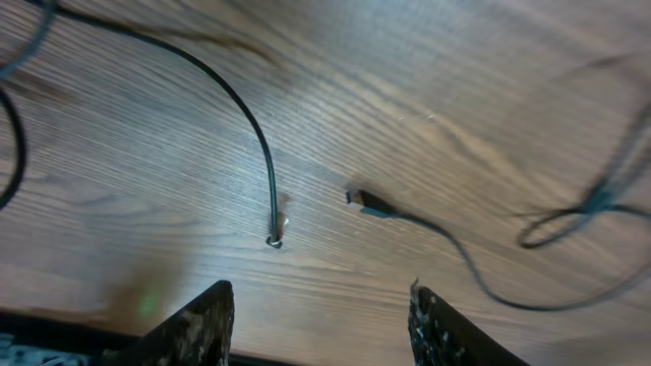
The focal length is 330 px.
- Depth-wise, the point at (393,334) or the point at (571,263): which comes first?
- The point at (571,263)
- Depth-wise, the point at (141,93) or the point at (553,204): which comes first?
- The point at (141,93)
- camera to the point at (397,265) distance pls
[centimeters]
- 31.3 centimeters
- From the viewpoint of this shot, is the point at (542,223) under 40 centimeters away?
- Yes
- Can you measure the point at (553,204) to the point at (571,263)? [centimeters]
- 9.9 centimeters
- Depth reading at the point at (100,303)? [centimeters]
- 32.0 centimeters
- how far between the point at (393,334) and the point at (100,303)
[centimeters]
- 31.8 centimeters
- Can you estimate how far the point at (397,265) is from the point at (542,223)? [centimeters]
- 13.3 centimeters
